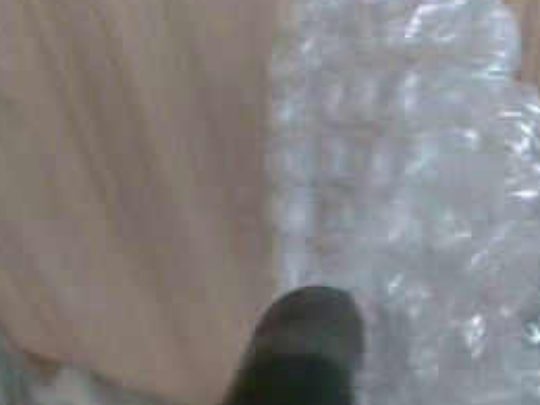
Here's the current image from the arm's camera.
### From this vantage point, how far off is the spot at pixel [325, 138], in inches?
It's roughly 5.3 in from the lens.

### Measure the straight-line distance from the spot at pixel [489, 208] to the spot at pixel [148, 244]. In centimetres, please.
It's about 44.5 cm.

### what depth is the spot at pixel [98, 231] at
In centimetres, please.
It's 54.5 cm away.

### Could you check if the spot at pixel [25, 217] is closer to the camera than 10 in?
No.

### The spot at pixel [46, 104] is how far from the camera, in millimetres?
Around 446 mm.

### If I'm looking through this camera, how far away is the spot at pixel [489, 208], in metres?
0.099 m from the camera.

